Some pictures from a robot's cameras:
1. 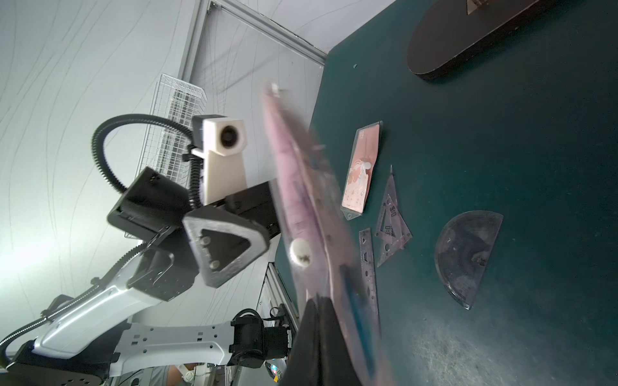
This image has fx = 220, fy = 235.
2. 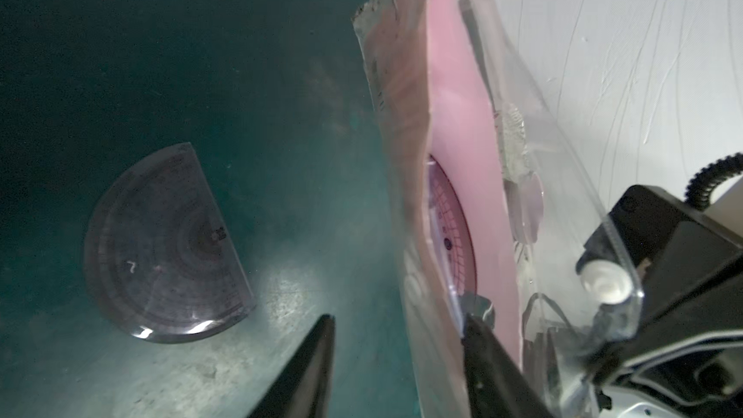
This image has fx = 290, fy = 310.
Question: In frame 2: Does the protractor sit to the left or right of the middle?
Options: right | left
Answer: left

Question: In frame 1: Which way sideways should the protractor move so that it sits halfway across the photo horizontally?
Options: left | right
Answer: left

